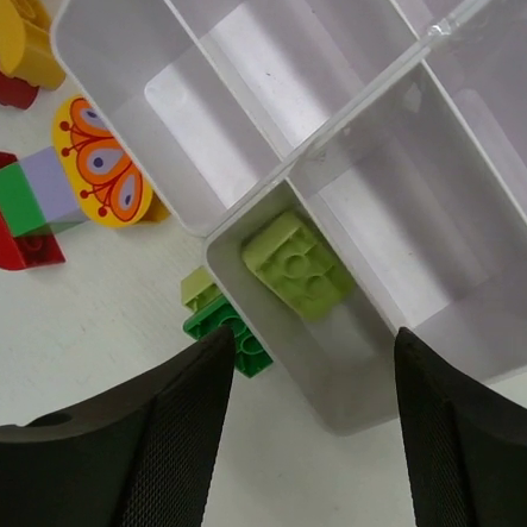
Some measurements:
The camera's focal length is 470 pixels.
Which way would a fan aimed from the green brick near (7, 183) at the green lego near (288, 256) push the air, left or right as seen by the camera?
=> right
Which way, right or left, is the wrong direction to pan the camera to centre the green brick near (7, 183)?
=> right
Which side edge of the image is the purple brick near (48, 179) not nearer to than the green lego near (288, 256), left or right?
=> right
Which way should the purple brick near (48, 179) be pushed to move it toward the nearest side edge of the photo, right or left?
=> left
